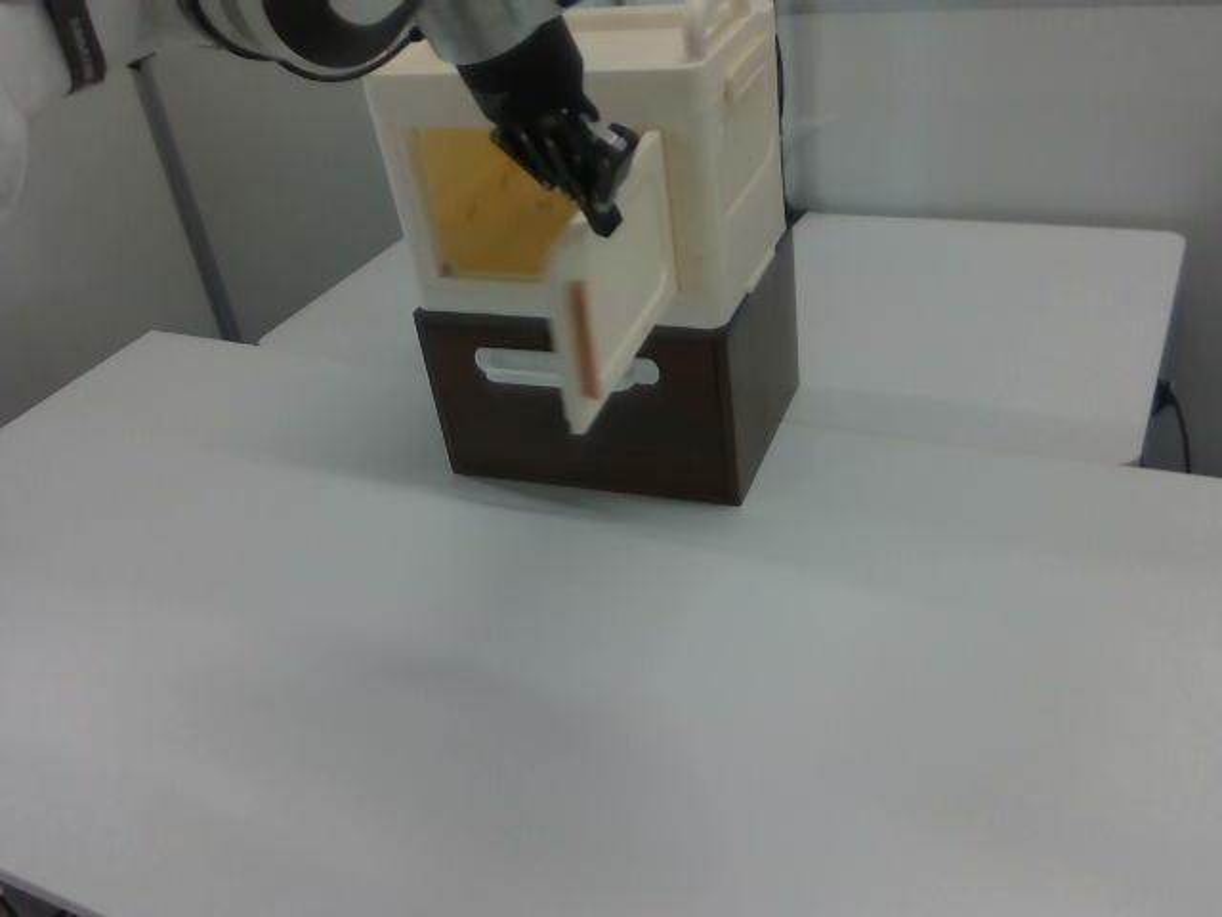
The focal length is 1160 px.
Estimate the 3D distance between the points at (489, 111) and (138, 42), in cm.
21.1
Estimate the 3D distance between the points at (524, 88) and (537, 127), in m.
0.057
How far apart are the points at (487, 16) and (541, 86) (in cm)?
6.2
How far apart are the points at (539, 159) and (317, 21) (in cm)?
23.2
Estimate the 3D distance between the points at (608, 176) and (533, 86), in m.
0.082
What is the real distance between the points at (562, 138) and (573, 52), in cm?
5.7
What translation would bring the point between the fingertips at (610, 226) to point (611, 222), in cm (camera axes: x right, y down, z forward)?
0.1, 0.1, -1.9
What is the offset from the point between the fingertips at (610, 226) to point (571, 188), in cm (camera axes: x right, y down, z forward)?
-2.7, -2.0, -3.7
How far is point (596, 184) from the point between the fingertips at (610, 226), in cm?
6.8
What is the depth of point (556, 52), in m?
0.726
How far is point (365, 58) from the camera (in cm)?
63.5
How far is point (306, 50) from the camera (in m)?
0.611
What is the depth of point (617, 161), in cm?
76.0
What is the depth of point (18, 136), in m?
0.523
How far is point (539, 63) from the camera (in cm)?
72.0
